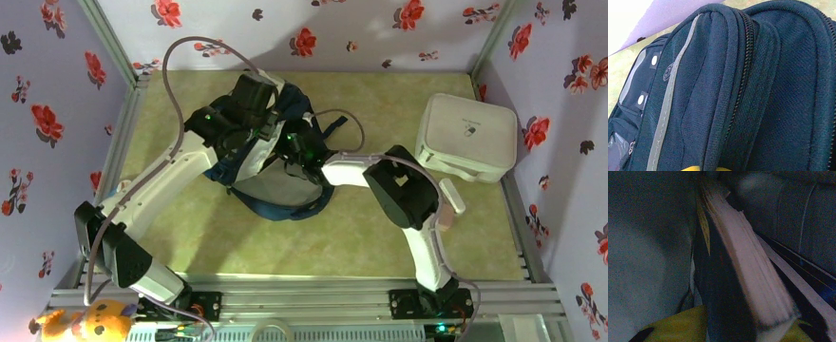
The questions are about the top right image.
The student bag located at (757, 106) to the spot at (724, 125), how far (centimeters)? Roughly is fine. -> Roughly 2 centimeters.
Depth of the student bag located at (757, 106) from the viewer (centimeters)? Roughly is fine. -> That's 9 centimeters.
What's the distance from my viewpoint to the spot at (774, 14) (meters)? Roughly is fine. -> Depth: 0.11 meters.
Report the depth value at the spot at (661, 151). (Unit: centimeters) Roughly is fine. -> Maybe 11 centimeters.
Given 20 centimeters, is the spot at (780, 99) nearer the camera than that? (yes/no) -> Yes.
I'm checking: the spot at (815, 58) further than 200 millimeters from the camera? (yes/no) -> No.
